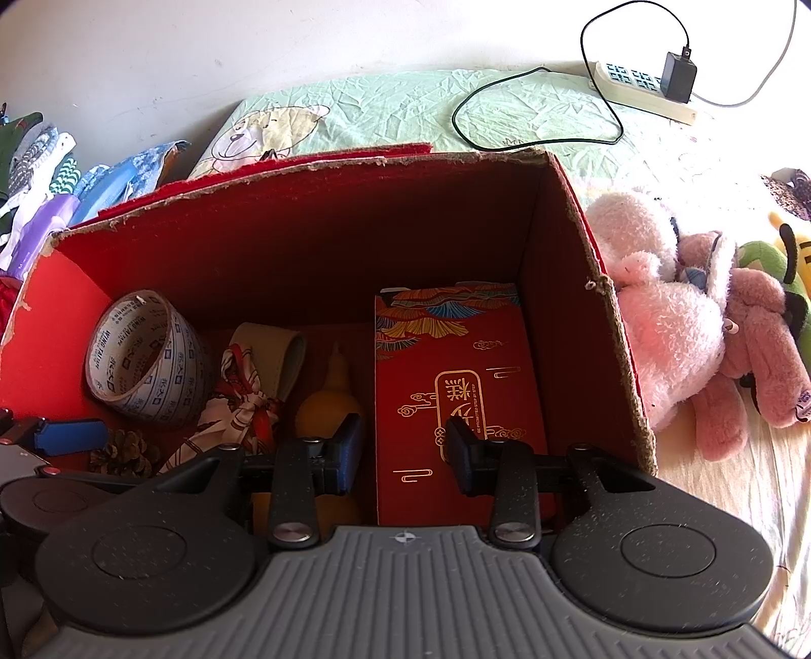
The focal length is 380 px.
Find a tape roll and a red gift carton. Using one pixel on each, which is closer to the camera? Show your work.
Tape roll: pixel (147, 355), depth ≈ 24.7 cm
Red gift carton: pixel (456, 365), depth ≈ 18.4 cm
Compare the depths: 18.4 < 24.7
Answer: red gift carton
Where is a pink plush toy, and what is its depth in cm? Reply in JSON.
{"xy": [674, 315], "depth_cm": 15.3}
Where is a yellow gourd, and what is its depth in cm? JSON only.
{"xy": [330, 401], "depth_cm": 18.8}
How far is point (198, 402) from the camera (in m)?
0.220
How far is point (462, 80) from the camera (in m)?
0.431
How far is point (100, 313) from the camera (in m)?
0.202
